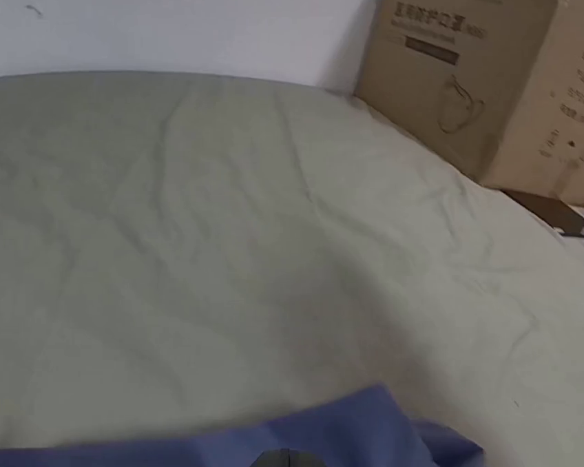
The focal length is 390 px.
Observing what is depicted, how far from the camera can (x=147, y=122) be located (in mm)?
575

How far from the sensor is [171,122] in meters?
0.595

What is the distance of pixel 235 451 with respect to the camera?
0.183 meters

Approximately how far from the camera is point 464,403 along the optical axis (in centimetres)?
25.4

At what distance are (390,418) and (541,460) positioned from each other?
141 millimetres

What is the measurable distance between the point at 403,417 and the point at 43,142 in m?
0.537

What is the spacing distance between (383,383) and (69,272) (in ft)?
0.837

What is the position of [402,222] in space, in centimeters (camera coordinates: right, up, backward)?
(13.6, 1.6, -47.0)

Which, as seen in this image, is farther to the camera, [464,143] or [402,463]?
[464,143]

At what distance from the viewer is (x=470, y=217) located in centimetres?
54.7

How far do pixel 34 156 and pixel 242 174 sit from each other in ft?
0.894

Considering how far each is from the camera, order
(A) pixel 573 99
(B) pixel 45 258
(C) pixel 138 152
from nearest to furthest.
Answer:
1. (B) pixel 45 258
2. (C) pixel 138 152
3. (A) pixel 573 99

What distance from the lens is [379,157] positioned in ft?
2.179

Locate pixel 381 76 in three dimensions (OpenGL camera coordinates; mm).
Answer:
(248, 445, -1030)

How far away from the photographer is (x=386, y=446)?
0.638ft

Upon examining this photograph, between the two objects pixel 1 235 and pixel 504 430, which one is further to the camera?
pixel 1 235

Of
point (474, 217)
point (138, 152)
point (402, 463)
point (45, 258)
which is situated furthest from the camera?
point (474, 217)

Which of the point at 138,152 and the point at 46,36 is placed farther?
the point at 46,36

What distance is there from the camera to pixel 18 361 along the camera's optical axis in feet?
0.657

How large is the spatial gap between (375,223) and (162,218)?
238 mm

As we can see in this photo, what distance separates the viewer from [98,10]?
0.805 metres

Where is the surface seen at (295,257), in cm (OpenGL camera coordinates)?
(0.3, -2.2, -35.8)

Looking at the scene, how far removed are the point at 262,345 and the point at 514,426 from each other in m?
0.206
